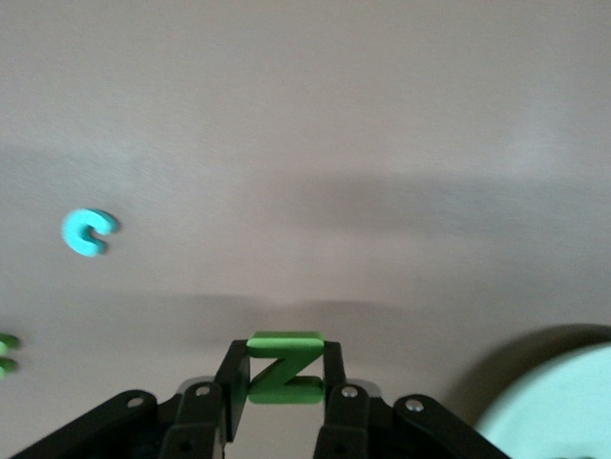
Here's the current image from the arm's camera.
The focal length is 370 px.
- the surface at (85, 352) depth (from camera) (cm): 21.4
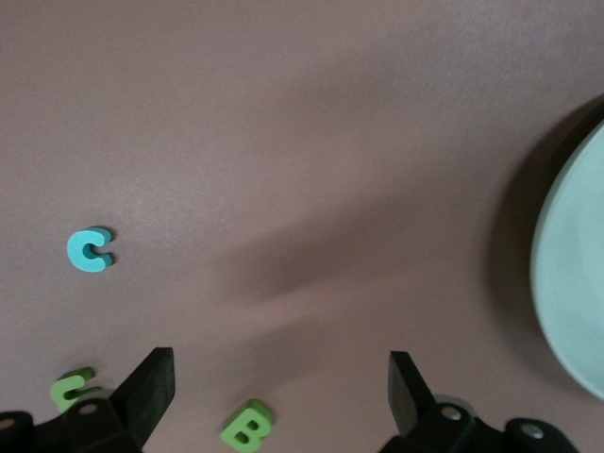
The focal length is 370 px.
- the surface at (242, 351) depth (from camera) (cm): 22.6
